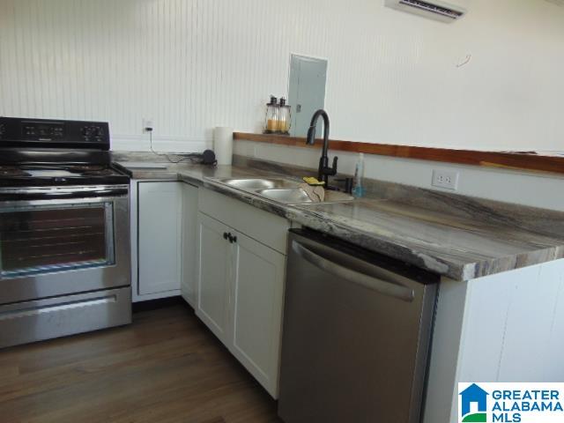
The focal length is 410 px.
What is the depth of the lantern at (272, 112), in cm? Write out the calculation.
Endpoints: (272, 95), (270, 133)
True size ≈ 27.1 cm
Apparent size = √((272 − 270)² + (133 − 95)²) = 38 px
Distance = focal length × true size / apparent size = 410 × 27.1 / 38 = 292.4 cm
